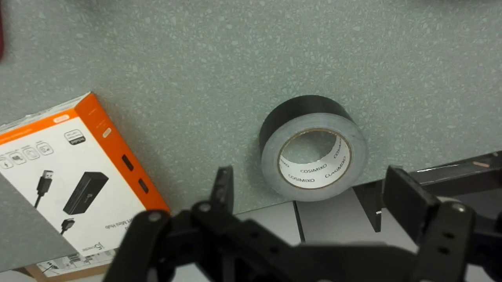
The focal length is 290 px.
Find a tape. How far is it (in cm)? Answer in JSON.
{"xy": [311, 181], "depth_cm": 34.9}
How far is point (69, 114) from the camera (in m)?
0.293
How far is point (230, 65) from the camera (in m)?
0.314
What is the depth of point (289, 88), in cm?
32.8
